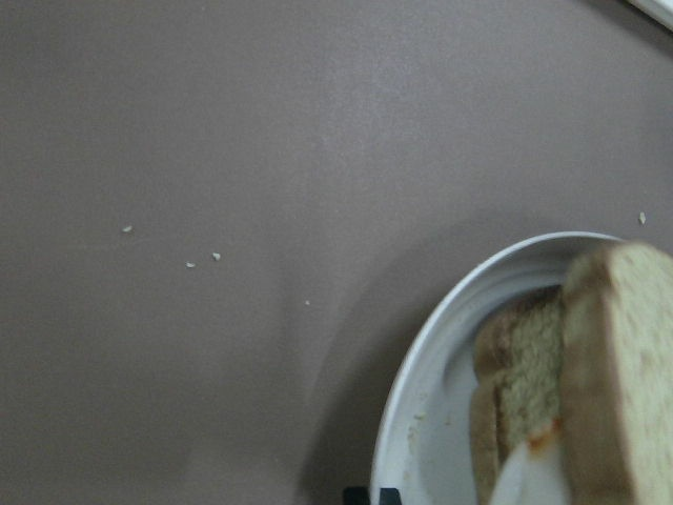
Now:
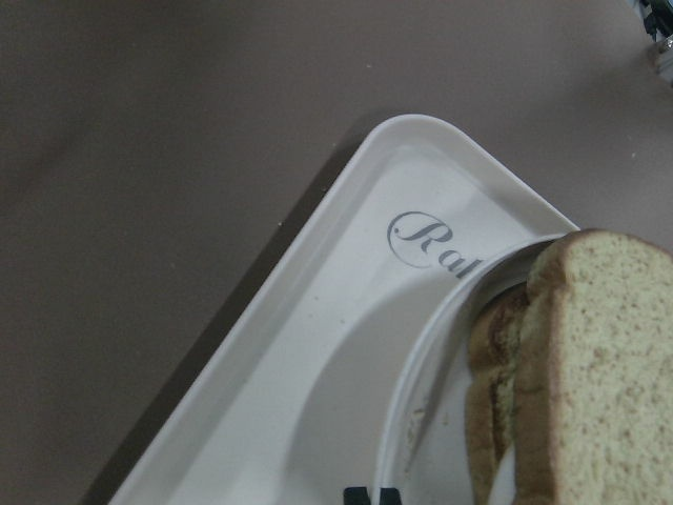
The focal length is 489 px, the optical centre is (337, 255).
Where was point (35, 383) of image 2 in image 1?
out of view
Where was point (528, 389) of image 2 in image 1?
moved
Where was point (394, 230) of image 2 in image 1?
out of view
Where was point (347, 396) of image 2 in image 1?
out of view
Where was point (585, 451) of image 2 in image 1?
moved
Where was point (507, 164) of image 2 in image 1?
out of view
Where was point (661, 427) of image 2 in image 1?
out of view
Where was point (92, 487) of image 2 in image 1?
out of view
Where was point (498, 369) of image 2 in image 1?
moved
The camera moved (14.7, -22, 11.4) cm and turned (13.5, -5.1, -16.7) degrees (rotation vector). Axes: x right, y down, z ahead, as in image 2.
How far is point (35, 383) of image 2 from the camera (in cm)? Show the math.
Match in image 1: out of view, so can't triangulate
Depth by eye ≈ 14.6 cm
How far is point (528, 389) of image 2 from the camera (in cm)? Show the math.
Match in image 1: it moved, so can't triangulate
Depth by eye ≈ 15.8 cm
